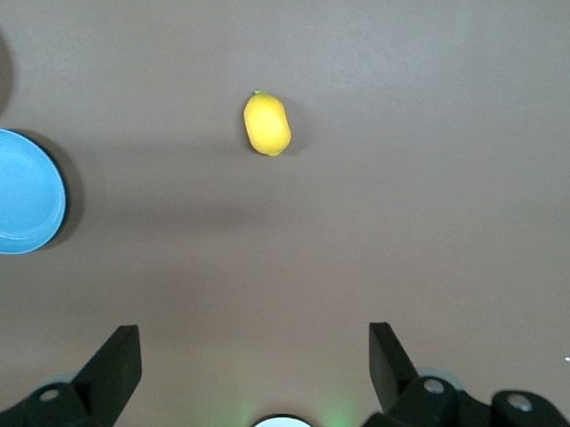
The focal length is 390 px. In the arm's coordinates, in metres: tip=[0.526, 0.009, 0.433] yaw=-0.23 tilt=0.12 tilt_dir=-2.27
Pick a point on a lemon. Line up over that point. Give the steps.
Lemon: pixel (264, 114)
Going straight down, the gripper lands at: (287, 163)
Offset right in the image ≈ -0.027 m
Offset up in the image ≈ 0.075 m
Image right, in the arm's axes = (cos(yaw), sin(yaw)) = (cos(-0.23), sin(-0.23)) = (0.974, -0.228)
Image up, in the arm's axes = (-sin(yaw), cos(yaw)) = (0.228, 0.974)
Move = offset right × image right + offset up × image up = -0.027 × (0.974, -0.228) + 0.075 × (0.228, 0.974) = (-0.009, 0.079) m
Target = tip + move = (0.526, 0.009) + (-0.009, 0.079) = (0.517, 0.088) m
Distance to move = √((-0.009)² + 0.079²) = 0.080 m
Lined up to begin with (within 0.02 m)? 0.080 ≥ 0.02, so no
